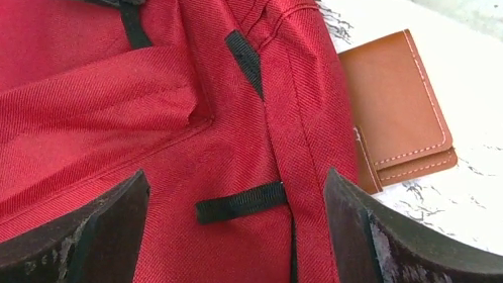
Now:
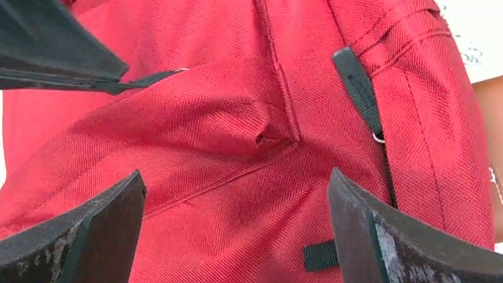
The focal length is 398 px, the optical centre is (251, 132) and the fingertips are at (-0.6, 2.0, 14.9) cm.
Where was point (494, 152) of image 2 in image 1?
[358, 113]
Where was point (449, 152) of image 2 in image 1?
[318, 112]
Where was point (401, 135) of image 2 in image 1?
[279, 101]
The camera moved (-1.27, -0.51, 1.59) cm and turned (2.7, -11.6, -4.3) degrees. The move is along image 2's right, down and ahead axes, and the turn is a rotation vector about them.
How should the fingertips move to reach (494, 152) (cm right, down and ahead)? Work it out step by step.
In image 1: (358, 113)
Lens distortion: too large to triangulate
Estimated depth ≈ 19.7 cm
Right of the camera ≈ 12.2 cm
Down from the camera ≈ 1.0 cm
Offset = (right, down, depth) − fingertips = (12.2, 1.0, 19.7) − (-0.6, 2.0, 14.9) = (12.8, -1.0, 4.8) cm
Between the fingers? no
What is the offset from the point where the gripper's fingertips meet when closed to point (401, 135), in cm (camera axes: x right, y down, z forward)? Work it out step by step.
In image 1: (279, 101)
Lens distortion: small
Without the rotation = (279, 101) rotated by (-2.7, 11.6, 4.3) degrees = (364, 124)
Shift in x = 364 − 401 = -37 px
Pixels from centre = 364 − 251 = 113 px
Depth = (focal length × move right − pixels from centre × move ahead) / shift = (398 × (-1.27) − 113 × 1.59) / (-37) = (-505.46 − 179.67) / (-37) = -685.13 / (-37) = 18.5 cm
Right of the camera = (x − centre x) × depth / focal length = (401 − 251) × 18.5 / 398 = 7.0 cm
Down from the camera = (y − centre y) × depth / focal length = (135 − 132) × 18.5 / 398 = 0.1 cm
Offset = (right, down, depth) − fingertips = (7.0, 0.1, 18.5) − (-0.6, 2.0, 14.9) = (7.6, -1.9, 3.6) cm
Between the fingers? no
